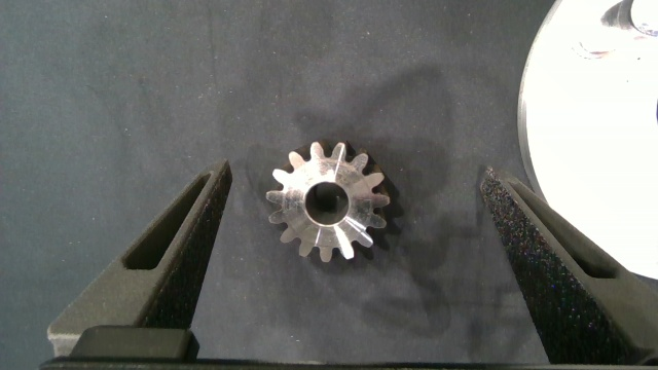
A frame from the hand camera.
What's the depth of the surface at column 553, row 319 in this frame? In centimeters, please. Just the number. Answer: 8
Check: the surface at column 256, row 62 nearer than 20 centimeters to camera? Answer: yes
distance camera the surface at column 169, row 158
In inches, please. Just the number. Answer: 5
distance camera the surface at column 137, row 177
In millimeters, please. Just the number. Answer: 141
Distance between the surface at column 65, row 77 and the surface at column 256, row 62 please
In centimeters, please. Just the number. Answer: 8
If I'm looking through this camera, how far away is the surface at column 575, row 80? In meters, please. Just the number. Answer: 0.11
